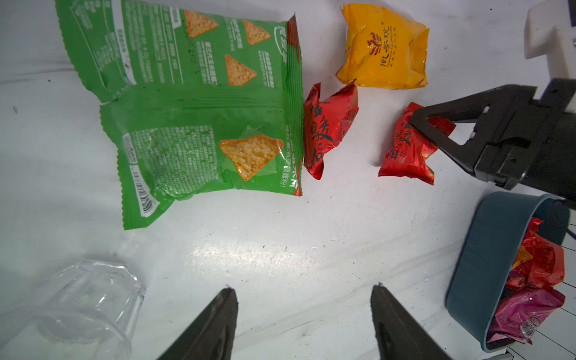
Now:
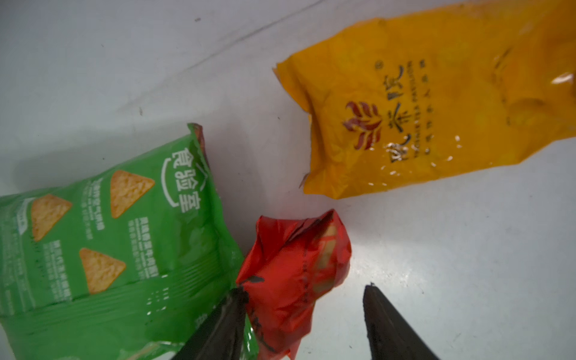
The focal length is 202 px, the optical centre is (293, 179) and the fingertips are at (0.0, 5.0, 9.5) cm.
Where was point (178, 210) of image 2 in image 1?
[282, 58]
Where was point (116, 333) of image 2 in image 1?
[244, 114]
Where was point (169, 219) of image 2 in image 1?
[278, 59]
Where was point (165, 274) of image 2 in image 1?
[276, 88]
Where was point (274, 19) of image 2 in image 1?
out of view
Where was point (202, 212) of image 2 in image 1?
[286, 69]
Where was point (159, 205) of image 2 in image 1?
[274, 49]
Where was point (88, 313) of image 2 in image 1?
[227, 97]
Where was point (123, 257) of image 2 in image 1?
[255, 69]
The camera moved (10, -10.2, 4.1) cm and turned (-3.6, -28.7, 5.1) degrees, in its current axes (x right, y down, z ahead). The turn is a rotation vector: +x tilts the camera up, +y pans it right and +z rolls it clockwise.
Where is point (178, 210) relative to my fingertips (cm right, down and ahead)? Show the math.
Match in image 1: (282, 58)
Lens distortion: small
Corrected for the turn = (282, 58) rotated by (3.6, 28.7, -5.1) degrees = (378, 24)
Disparity in x = 378 - 178 = 200 px
Pixels from centre = 378 - 293 = 85 px
Depth = (focal length · move right - pixels from centre · move ahead) / disparity = (202 · 10 - 85 · 4.1) / 200 = (2020 - 348.5) / 200 = 1671.5 / 200 = 8.4 cm
Right of the camera = (x - centre x) · depth / focal length = (178 - 293) · 8.4 / 202 = -4.8 cm
Down from the camera = (y - centre y) · depth / focal length = (210 - 179) · 8.4 / 202 = 1.3 cm
Offset = (right, down, depth) - fingertips = (-4.8, 1.3, 8.4) - (0.0, 5.0, 9.5) = (-4.8, -3.7, -1.1) cm
Would closing now pinch that exact spot? no
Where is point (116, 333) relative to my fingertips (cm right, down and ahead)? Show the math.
Match in image 1: (244, 114)
Lens distortion: small
Corrected for the turn = (244, 114) rotated by (3.6, 28.7, -5.1) degrees = (341, 100)
Disparity in y = 100 - 333 = -233 px
Pixels from centre = 100 - 179 = -79 px
Depth = (focal length · move down - pixels from centre · move ahead) / disparity = (202 · (-10.2) - (-79) · 4.1) / (-233) = (-2060.4 - (-323.9)) / (-233) = -1736.5 / (-233) = 7.5 cm
Right of the camera ≈ -6.6 cm
Down from the camera ≈ 5.4 cm
Offset = (right, down, depth) - fingertips = (-6.6, 5.4, 7.5) - (0.0, 5.0, 9.5) = (-6.6, 0.4, -2.0) cm
Would closing now pinch that exact spot? no
